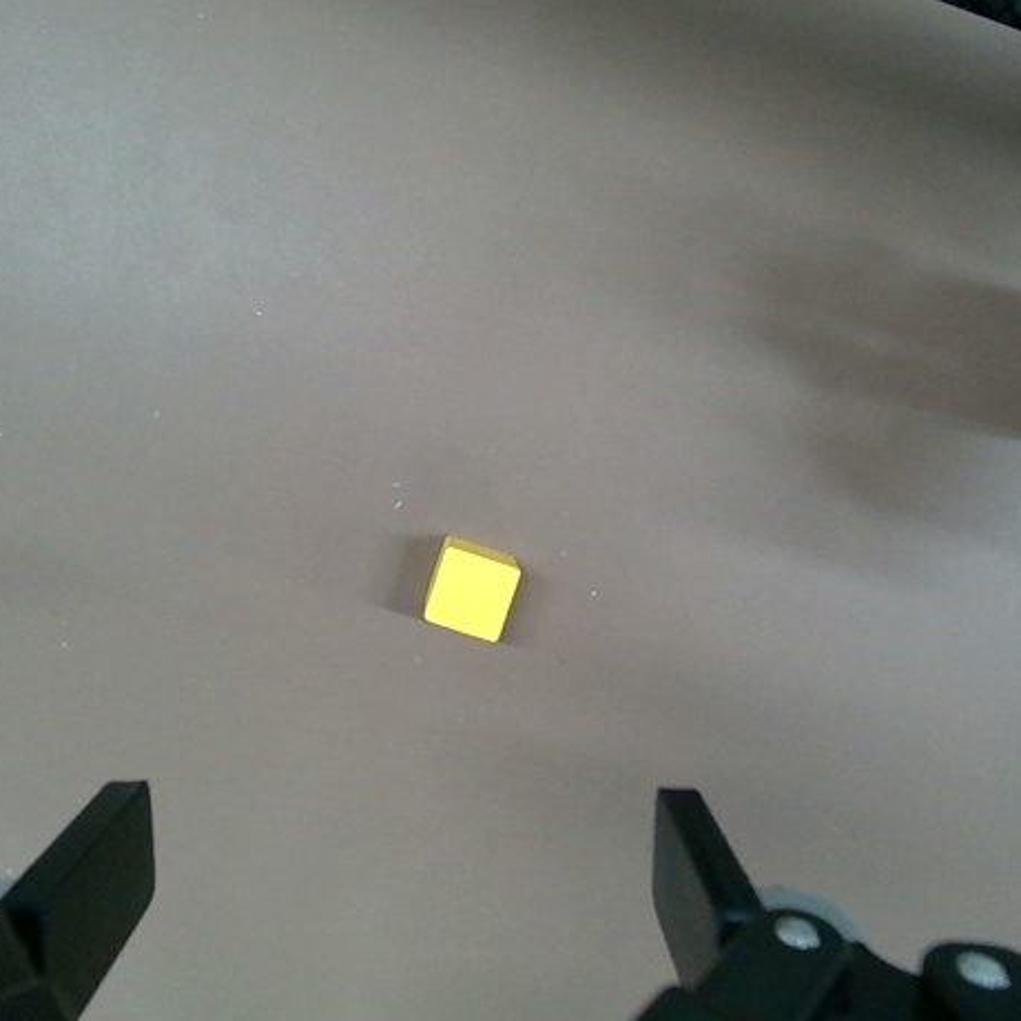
Q: What gripper opening do I need for the block?
A: Looks like 5.7 cm.
